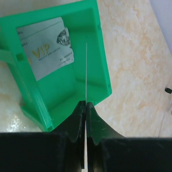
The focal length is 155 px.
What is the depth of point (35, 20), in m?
0.144
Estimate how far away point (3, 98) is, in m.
0.213
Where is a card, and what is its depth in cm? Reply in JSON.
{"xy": [86, 71], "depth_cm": 25.0}
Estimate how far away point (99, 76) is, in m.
0.237
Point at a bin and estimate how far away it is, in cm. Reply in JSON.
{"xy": [103, 64], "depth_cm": 22.1}
